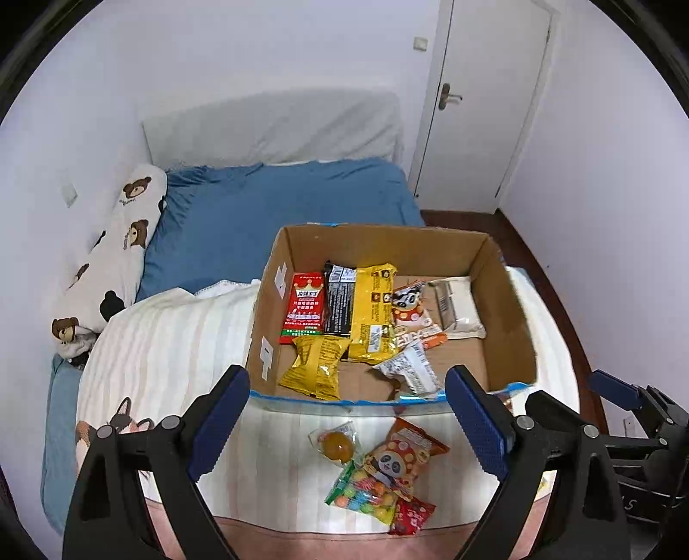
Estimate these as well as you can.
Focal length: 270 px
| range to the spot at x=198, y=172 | 140.3 cm |
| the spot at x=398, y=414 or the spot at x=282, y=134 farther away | the spot at x=282, y=134 |
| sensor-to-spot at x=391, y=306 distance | 40.8 cm |
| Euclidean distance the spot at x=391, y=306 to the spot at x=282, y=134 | 154.8 cm |
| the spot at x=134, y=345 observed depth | 34.0 cm |
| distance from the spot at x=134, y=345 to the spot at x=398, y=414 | 43.2 cm |
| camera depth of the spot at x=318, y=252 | 42.6 cm |
